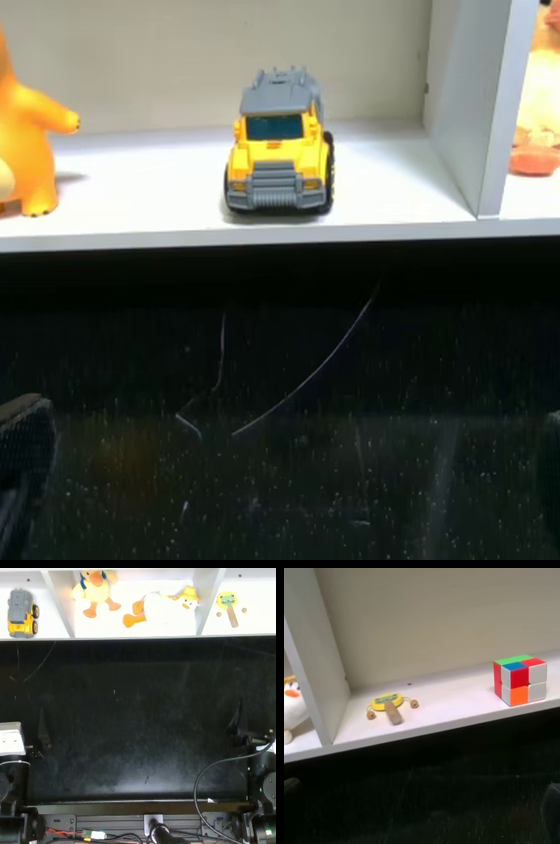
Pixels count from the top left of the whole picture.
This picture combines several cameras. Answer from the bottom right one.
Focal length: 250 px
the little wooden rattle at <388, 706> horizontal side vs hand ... left
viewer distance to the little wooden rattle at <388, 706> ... 371 millimetres
